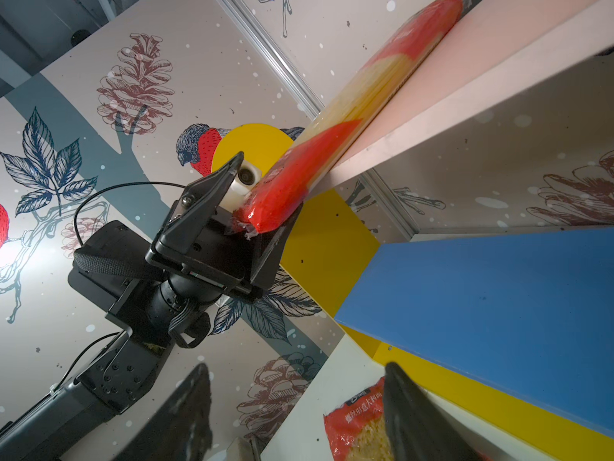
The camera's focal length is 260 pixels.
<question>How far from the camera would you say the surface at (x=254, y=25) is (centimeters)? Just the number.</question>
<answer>68.0</answer>
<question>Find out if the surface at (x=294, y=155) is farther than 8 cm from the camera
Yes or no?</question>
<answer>Yes</answer>
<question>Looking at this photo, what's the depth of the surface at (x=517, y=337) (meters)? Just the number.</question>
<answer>0.285</answer>
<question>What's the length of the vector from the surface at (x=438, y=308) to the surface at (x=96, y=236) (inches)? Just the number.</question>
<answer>16.7</answer>
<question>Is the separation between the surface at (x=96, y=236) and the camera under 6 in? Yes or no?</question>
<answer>No</answer>
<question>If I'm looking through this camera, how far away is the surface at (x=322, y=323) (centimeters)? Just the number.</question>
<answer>77.5</answer>
